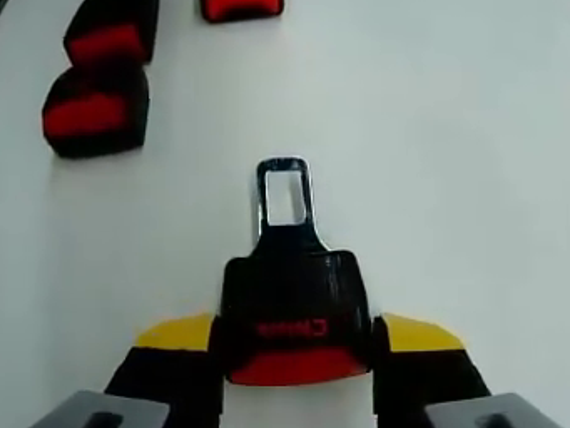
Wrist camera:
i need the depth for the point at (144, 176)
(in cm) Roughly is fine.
16
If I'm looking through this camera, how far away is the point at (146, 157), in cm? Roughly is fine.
16
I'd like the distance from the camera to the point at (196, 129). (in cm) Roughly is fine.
17
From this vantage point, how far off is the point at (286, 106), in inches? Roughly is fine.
7
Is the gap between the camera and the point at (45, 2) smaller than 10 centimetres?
no
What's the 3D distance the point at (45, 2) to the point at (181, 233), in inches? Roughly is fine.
10
